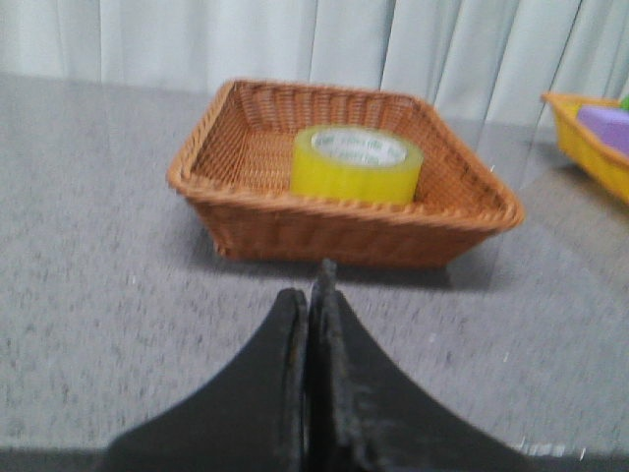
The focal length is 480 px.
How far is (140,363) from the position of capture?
254mm

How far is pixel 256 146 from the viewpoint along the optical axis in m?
0.54

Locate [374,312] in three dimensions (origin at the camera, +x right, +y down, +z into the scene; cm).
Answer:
(3.9, 6.4, 31.3)

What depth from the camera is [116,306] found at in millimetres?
290

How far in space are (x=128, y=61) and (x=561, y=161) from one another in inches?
25.07

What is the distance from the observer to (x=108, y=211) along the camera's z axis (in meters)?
0.39

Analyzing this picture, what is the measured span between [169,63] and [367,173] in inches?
19.73

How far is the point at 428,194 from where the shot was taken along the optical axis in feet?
1.46

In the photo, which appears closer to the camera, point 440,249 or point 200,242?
point 440,249

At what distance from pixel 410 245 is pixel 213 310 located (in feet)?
0.45

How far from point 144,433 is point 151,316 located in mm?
242

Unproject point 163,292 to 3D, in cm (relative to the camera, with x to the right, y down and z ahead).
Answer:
(-9.6, 5.0, 30.7)

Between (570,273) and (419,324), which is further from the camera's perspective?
(570,273)

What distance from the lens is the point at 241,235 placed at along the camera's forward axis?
1.061ft

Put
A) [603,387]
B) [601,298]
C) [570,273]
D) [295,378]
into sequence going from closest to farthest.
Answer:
[295,378]
[603,387]
[601,298]
[570,273]

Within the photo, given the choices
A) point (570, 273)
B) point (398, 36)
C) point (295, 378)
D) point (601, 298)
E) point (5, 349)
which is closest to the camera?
point (295, 378)

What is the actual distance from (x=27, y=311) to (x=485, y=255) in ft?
1.07

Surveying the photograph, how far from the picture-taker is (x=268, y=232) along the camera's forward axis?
31.9cm

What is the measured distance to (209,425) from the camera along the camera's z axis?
62 millimetres

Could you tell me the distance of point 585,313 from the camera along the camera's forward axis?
340 mm

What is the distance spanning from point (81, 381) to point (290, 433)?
0.22m

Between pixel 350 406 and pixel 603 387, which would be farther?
pixel 603 387

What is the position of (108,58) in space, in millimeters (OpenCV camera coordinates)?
(-310, -234, 729)
